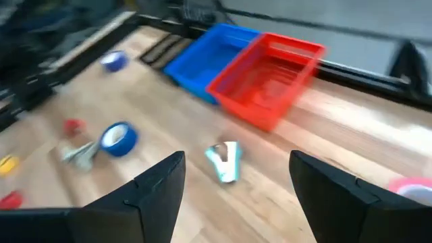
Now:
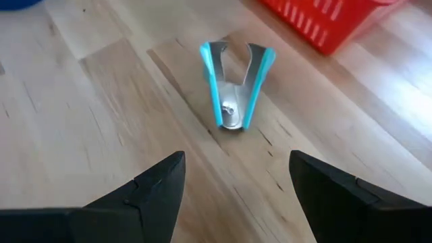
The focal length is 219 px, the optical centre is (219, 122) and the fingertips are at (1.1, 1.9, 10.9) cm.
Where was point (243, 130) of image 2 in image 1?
[235, 181]
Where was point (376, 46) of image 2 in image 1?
[293, 117]
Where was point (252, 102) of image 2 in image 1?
[234, 168]
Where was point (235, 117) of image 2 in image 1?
[229, 176]
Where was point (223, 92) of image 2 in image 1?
[221, 167]
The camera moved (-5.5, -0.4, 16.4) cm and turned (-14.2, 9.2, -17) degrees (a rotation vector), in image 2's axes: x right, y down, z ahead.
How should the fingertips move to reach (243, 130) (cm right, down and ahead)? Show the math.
Match in image 1: (235, 181)
Lens distortion: small
Without the rotation = (235, 181) rotated by (14.2, -9.2, 17) degrees = (191, 123)
Shift in x = 191 - 243 = -52 px
Pixels from centre = 191 - 219 = -28 px
Depth = (focal length * move right - pixels from centre * move ahead) / shift = (219 * (-5.5) - (-28) * 16.4) / (-52) = (-1204.5 - (-459.2)) / (-52) = -745.3 / (-52) = 14.3 cm
Right of the camera = (x - centre x) * depth / focal length = (243 - 219) * 14.3 / 219 = 1.6 cm
Down from the camera = (y - centre y) * depth / focal length = (130 - 122) * 14.3 / 219 = 0.5 cm
From the fingertips = (right, down, depth) - fingertips = (1.6, 0.5, 14.3) - (1.1, 1.9, 10.9) = (0.5, -1.4, 3.4) cm
Between the fingers? no
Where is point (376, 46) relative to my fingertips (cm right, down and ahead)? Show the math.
Match in image 1: (293, 117)
Lens distortion: small
Without the rotation = (293, 117) rotated by (14.2, -9.2, 17) degrees = (263, 80)
Shift in x = 263 - 376 = -113 px
Pixels from centre = 263 - 219 = 44 px
Depth = (focal length * move right - pixels from centre * move ahead) / shift = (219 * (-5.5) - 44 * 16.4) / (-113) = (-1204.5 - 721.6) / (-113) = -1926.1 / (-113) = 17.0 cm
Right of the camera ~ 12.3 cm
Down from the camera ~ -6.0 cm
From the fingertips = (right, down, depth) - fingertips = (12.3, -6.0, 17.0) - (1.1, 1.9, 10.9) = (11.2, -7.9, 6.1) cm
Between the fingers? no
